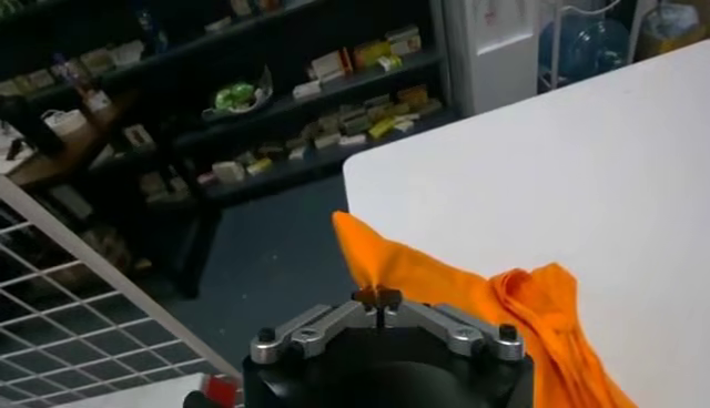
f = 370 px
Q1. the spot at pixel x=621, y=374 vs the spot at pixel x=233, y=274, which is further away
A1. The spot at pixel x=233, y=274.

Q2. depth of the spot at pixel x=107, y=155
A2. 188.1 cm.

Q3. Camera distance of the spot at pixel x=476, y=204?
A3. 48.8 cm.

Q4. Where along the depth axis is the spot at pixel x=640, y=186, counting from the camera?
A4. 43.0 cm.

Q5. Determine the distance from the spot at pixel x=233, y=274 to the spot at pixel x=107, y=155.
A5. 95.8 cm.

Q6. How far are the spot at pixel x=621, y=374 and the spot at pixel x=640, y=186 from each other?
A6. 23.6 cm.

